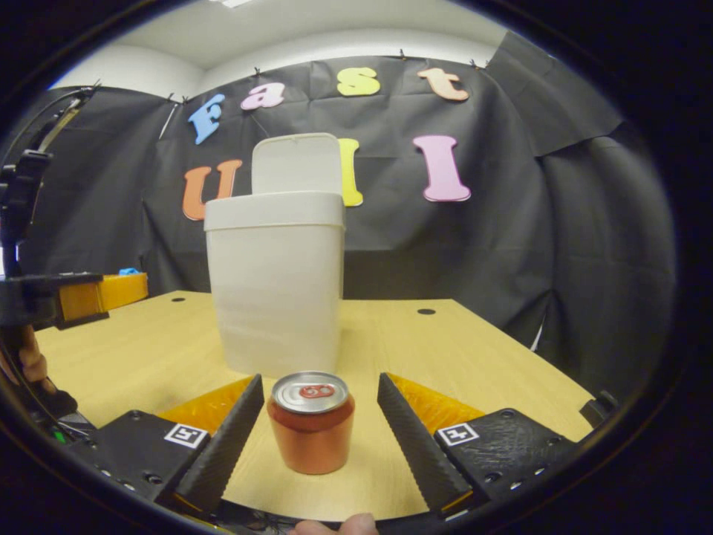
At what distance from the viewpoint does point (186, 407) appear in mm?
75

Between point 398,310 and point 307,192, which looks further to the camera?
point 398,310

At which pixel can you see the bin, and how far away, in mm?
(275, 282), 292 mm

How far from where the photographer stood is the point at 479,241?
0.73 m

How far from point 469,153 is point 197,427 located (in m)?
0.97

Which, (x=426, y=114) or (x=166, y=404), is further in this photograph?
(x=426, y=114)

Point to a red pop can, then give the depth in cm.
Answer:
[311,423], 12.4 cm

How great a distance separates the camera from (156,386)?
0.21m

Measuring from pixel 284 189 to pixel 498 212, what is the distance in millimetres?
704

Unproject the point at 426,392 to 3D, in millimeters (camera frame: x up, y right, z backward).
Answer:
(-78, 42, -112)

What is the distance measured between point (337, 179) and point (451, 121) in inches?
25.91

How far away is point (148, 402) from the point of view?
172 millimetres

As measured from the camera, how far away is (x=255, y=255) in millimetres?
284

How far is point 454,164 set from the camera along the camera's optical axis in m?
0.70

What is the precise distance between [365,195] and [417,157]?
24.9 centimetres

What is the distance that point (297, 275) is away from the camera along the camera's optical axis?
29.4 cm

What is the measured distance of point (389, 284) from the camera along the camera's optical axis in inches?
31.06

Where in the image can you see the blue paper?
(128, 271)

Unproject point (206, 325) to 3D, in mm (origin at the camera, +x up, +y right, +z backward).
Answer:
(-163, -366, -485)

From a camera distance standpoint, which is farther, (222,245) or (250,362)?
(250,362)
